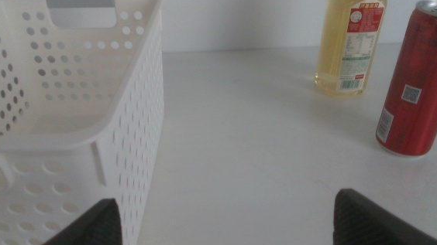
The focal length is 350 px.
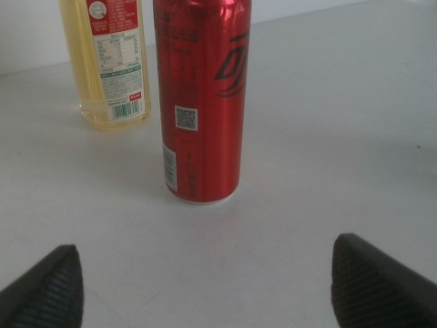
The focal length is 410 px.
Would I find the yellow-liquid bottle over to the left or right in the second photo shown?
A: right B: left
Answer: B
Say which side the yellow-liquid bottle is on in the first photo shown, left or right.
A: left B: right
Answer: B
